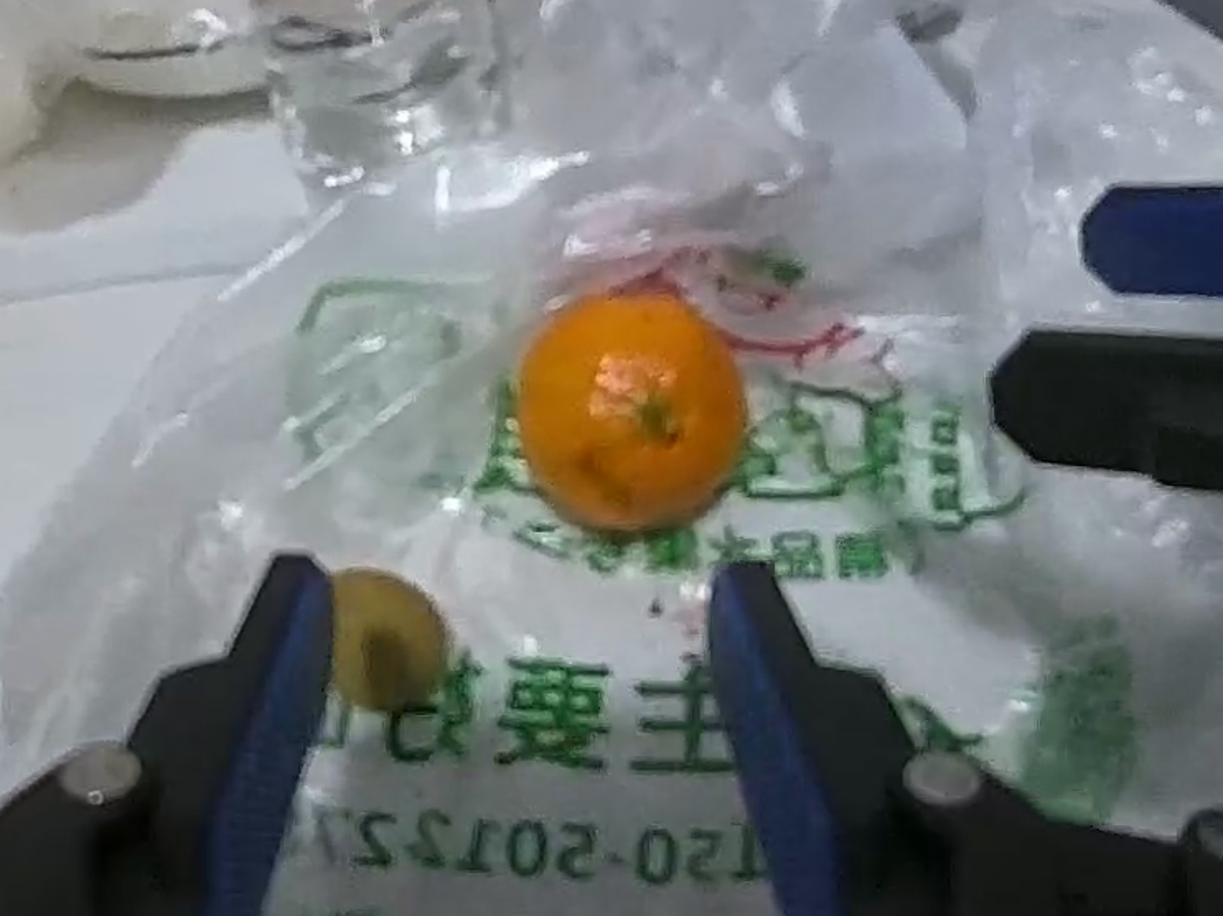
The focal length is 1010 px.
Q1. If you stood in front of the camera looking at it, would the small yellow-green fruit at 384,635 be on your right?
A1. yes

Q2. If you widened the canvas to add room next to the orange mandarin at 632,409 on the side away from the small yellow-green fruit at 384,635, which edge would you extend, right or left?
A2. right

